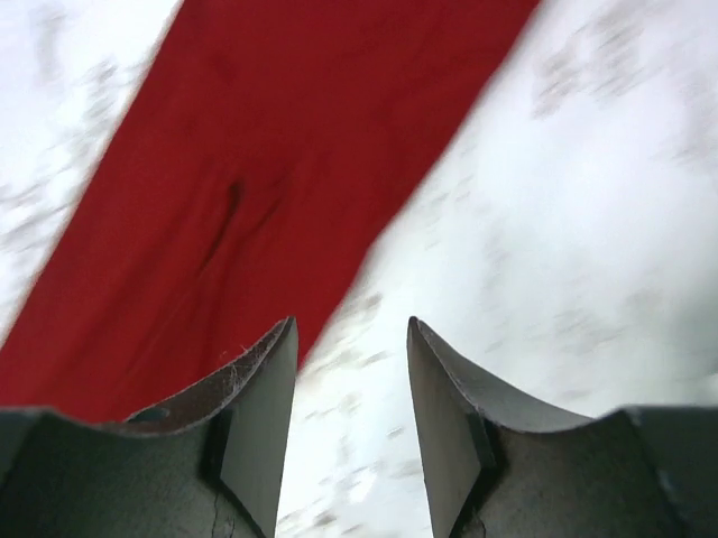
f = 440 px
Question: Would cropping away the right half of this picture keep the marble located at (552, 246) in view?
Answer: No

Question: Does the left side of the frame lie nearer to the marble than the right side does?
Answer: No

